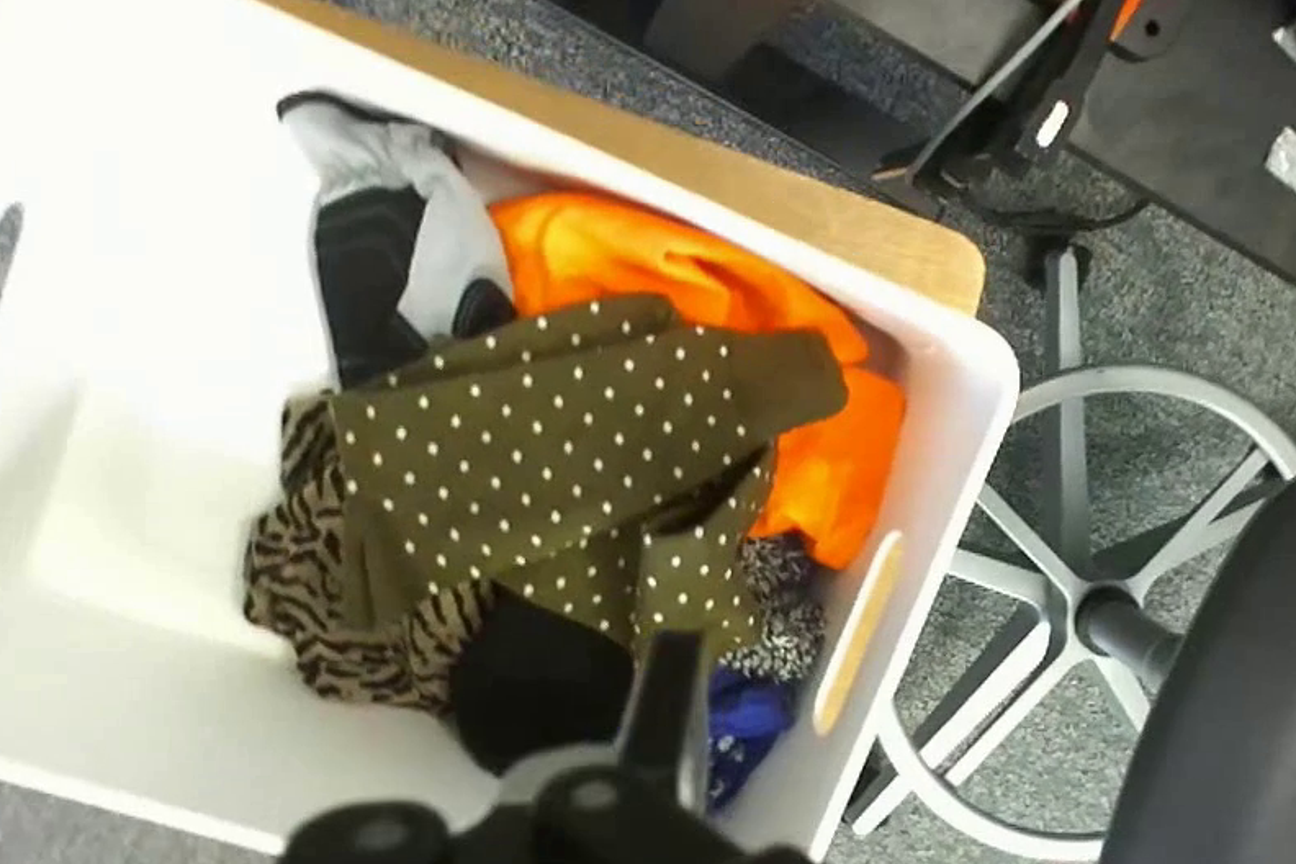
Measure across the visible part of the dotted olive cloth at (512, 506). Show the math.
Physical size: about 23.8 cm
Endpoints: (248, 559), (770, 455)
Size in the image = sqrt((770 - 248)^2 + (559 - 455)^2) = 532 px
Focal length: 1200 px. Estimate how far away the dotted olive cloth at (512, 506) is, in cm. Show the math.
Depth = focal length * physical size / size in the image = 1200 * 23.8 / 532 = 53.7 cm
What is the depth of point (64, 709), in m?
0.49
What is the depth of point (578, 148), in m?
0.44
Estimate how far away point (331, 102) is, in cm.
52.3
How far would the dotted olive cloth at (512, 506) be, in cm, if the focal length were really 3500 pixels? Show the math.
Depth = focal length * physical size / size in the image = 3500 * 23.8 / 532 = 156.6 cm
